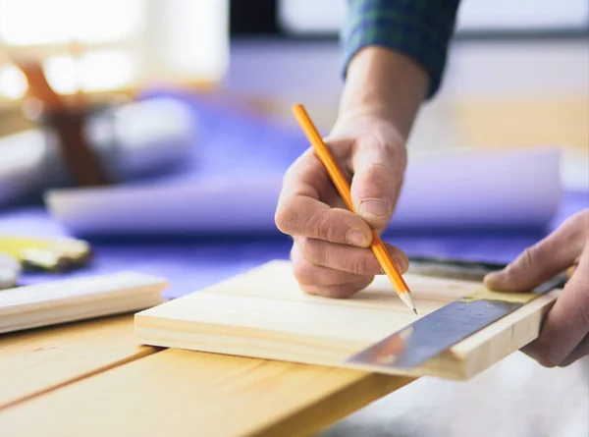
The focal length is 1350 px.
(1) the depth at the wooden plank @ (327, 323) (cm)?
Solution: 83.5 cm
(2) Let me know whether the metal ruler is farther from the camera than 40 cm.
Solution: Yes
(3) what's the real distance the metal ruler @ (446, 327) to the orange pencil @ (348, 200)
I need it in cm.
Solution: 16.0 cm
(4) Give me the depth of the rolled blueprint @ (258, 194). I need it in cm.
Solution: 130.1 cm
(5) Depth-wise, which is further back, the orange pencil or the surface at (529, 12)?
Solution: The surface at (529, 12)
